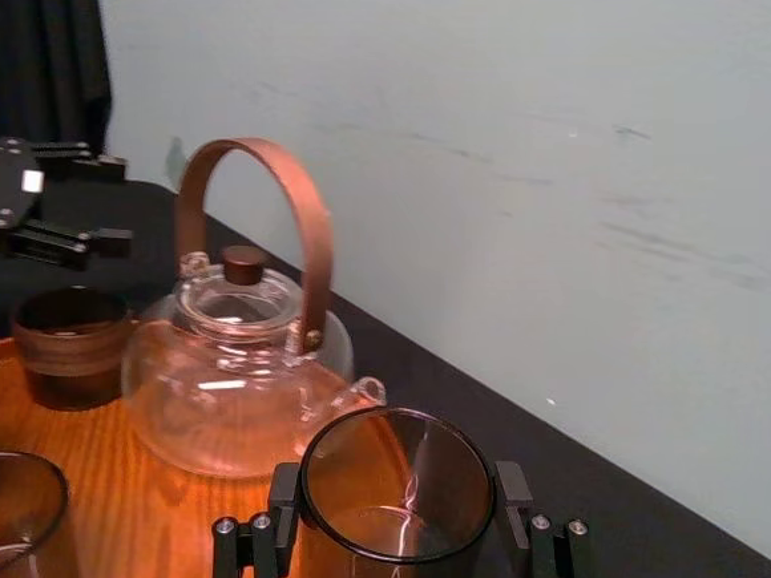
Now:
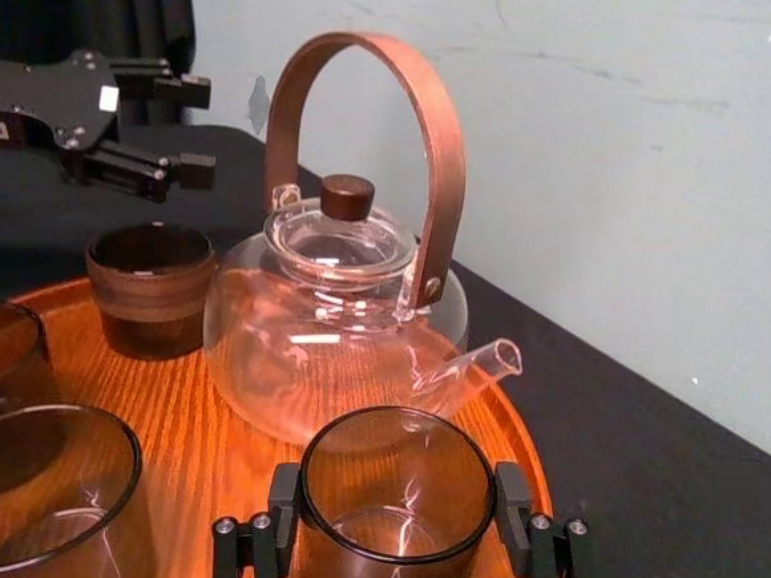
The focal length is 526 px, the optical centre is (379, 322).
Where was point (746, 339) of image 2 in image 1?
[583, 365]
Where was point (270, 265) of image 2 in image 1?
[180, 323]
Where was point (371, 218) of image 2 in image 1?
[266, 279]
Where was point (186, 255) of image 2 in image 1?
[106, 314]
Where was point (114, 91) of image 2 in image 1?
[37, 174]
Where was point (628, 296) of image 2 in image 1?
[496, 334]
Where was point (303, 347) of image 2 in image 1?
[211, 392]
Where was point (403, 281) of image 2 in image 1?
[289, 333]
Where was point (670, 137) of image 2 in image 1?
[515, 205]
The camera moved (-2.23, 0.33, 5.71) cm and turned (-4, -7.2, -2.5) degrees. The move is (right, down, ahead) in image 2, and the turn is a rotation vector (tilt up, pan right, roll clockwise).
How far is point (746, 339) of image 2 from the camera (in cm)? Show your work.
Match in image 1: (583, 365)
Lens distortion: small
Corrected for the turn = (583, 365) rotated by (4, 7.2, 2.5) degrees = (661, 340)
Parallax in x = 661 - 746 = -85 px
Pixels from centre = 661 - 379 = 282 px
Depth = (focal length * move right - pixels from centre * move ahead) / parallax = (526 * (-2.23) - 282 * 5.71) / (-85) = (-1172.98 - 1610.22) / (-85) = -2783.2 / (-85) = 32.7 cm
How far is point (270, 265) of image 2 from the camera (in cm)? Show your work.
Match in image 1: (180, 323)
Lens distortion: small
Corrected for the turn = (180, 323) rotated by (4, 7.2, 2.5) degrees = (253, 280)
Parallax in x = 253 - 270 = -17 px
Pixels from centre = 253 - 379 = -126 px
Depth = (focal length * move right - pixels from centre * move ahead) / parallax = (526 * (-2.23) - (-126) * 5.71) / (-17) = (-1172.98 - (-719.46)) / (-17) = -453.52 / (-17) = 26.7 cm
